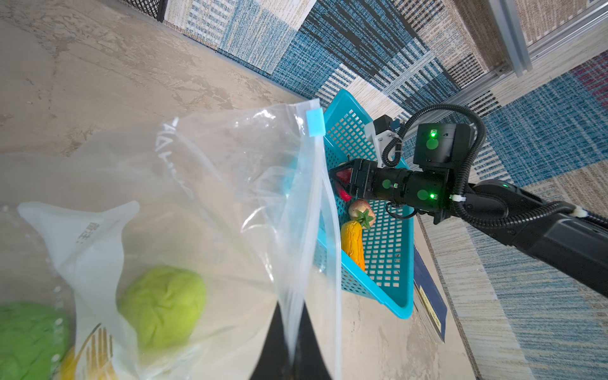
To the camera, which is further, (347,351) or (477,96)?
(477,96)

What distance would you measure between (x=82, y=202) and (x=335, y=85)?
578mm

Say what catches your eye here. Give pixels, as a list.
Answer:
- clear zip-top bag (230, 171)

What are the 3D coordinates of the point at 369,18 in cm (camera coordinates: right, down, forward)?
(16.5, -33.3, 45.8)

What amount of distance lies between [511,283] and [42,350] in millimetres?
867

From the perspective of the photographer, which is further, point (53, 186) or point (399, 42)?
point (399, 42)

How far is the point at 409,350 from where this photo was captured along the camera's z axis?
0.431 metres

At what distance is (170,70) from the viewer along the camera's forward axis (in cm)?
35.0

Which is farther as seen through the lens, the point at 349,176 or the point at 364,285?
the point at 349,176

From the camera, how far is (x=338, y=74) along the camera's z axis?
0.568 metres

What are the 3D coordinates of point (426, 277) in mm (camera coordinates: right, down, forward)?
(360, 238, 574)

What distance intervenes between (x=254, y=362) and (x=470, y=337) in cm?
68.6

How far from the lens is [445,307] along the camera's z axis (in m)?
0.571

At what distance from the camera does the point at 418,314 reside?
49.8 centimetres

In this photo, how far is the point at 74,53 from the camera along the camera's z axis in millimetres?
273

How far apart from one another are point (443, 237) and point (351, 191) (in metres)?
0.506

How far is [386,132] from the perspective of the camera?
37.8 centimetres

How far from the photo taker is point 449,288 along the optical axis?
657 mm
